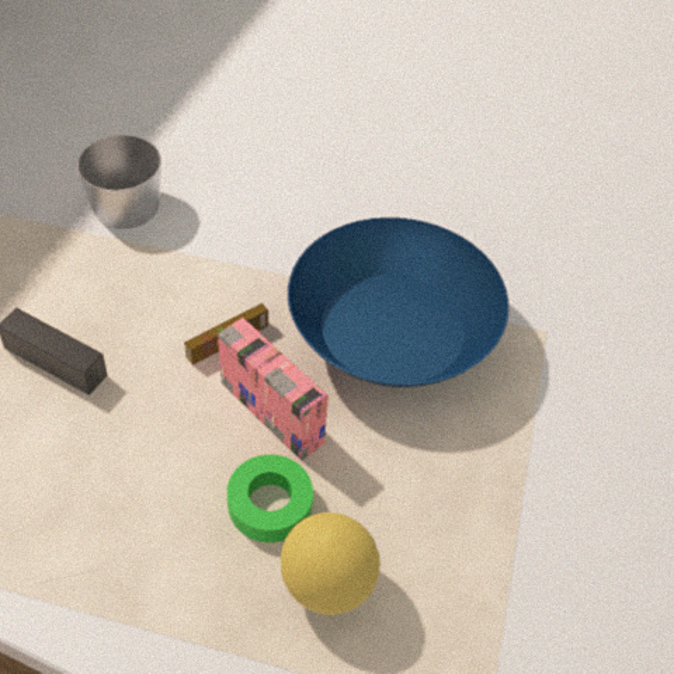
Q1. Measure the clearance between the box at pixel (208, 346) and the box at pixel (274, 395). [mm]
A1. 25

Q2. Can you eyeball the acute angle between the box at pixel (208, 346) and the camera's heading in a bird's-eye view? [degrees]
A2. 50

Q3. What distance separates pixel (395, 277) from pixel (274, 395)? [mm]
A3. 193

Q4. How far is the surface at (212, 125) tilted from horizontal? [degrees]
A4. 0

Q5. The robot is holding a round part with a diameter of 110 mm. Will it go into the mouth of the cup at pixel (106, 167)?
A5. No.

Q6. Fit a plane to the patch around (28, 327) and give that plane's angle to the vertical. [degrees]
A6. 90

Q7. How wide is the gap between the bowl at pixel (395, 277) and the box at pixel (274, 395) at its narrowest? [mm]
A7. 28

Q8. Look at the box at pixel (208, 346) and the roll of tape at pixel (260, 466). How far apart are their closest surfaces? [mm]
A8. 111

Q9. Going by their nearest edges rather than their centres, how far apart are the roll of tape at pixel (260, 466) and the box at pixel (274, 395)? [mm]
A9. 12

